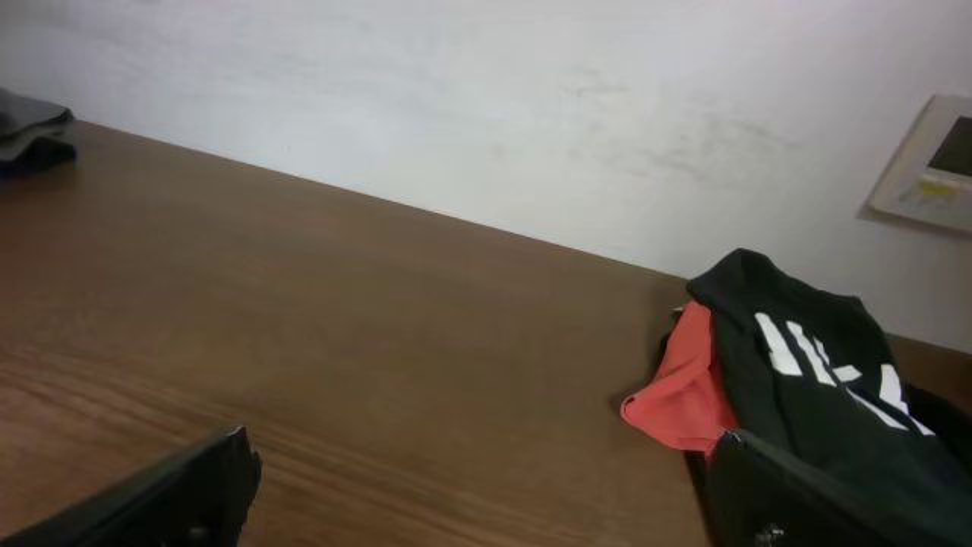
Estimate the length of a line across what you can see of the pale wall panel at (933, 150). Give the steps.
Physical span ≈ 13.1 cm
Endpoints: (917, 220), (946, 94)
Apparent span = √((946 − 917)² + (220 − 94)²) = 129 px
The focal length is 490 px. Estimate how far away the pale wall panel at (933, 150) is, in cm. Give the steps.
Distance from the camera = focal length × physical span / apparent span = 490 × 13.1 / 129 = 49.8 cm
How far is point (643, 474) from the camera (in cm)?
32.7
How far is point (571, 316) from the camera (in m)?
0.485
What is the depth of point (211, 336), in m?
0.357
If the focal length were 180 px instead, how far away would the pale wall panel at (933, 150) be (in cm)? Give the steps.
Distance from the camera = focal length × physical span / apparent span = 180 × 13.1 / 129 = 18.3 cm
